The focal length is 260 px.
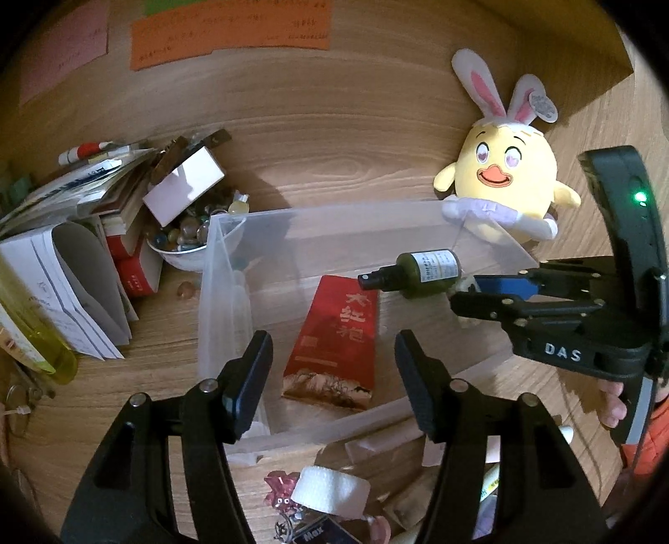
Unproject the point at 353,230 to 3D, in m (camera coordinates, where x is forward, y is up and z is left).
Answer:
(0.225, 0.036, -0.017)

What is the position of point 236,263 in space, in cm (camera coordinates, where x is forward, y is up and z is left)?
(21.0, 0.6, 8.4)

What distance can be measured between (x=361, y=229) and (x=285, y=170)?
127 mm

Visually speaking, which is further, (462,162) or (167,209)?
(462,162)

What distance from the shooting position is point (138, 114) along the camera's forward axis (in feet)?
0.552

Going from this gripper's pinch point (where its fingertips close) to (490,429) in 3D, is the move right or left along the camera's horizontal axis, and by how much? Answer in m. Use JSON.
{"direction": "right", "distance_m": 0.050}

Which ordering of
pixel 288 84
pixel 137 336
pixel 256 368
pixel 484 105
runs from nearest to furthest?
pixel 256 368 → pixel 137 336 → pixel 288 84 → pixel 484 105

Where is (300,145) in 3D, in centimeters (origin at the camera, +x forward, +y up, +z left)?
(26.8, 14.3, 3.9)

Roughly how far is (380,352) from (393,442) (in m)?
0.075

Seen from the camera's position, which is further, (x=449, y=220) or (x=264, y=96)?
(x=449, y=220)

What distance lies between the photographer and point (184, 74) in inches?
6.47

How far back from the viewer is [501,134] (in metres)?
0.236

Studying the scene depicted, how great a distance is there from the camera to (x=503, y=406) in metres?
0.063

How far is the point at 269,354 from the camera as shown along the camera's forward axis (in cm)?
10.4

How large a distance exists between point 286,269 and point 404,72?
27.4cm

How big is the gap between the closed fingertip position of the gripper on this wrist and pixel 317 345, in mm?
38

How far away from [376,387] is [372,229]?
5.39 inches

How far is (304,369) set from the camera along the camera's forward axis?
0.482 ft

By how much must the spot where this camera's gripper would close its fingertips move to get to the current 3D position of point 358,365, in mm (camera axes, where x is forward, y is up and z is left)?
(26, -26, -16)

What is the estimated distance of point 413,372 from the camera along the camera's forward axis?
0.085m

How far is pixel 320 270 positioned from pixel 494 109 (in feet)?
1.071

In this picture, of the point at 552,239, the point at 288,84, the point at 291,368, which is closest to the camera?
the point at 291,368

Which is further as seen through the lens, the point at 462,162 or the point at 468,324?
the point at 462,162

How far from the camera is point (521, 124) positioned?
22.7 cm

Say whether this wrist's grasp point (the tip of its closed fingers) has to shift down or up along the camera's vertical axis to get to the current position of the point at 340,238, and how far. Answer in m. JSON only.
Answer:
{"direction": "up", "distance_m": 0.064}

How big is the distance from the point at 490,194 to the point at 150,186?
36.4 centimetres

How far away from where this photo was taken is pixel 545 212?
9.75 inches
